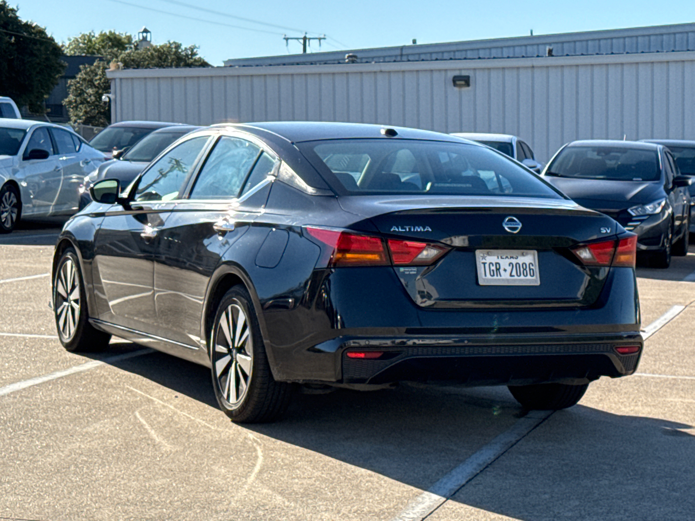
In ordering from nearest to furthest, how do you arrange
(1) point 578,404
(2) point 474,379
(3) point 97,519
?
(3) point 97,519
(2) point 474,379
(1) point 578,404

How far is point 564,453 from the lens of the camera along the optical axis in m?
4.95

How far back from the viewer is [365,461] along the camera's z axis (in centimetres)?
476

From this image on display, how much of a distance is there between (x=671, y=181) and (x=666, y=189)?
1.16 ft

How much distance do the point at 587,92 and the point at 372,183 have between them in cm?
1932

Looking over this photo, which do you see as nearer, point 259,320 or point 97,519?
point 97,519

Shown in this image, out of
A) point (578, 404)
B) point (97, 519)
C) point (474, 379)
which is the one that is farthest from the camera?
point (578, 404)

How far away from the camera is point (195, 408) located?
18.8ft

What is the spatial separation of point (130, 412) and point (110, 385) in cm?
69

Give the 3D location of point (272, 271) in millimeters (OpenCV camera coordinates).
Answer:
(-339, 50, 5039)

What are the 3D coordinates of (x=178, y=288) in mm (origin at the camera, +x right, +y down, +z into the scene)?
(-889, 148, 5867)

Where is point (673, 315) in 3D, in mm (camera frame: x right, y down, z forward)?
(2732, 463, 9320)

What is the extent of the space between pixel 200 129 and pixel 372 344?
2392 mm

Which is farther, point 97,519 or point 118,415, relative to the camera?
point 118,415

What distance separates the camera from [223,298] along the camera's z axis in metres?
5.42

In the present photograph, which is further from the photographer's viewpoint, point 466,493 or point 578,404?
point 578,404

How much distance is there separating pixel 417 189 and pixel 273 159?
0.75 metres

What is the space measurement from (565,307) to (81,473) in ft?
7.20

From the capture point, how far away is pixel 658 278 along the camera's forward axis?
40.9ft

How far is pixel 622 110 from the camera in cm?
2341

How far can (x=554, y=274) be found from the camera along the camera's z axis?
4957mm

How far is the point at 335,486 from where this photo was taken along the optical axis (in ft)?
14.4

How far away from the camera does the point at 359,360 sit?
4.72m
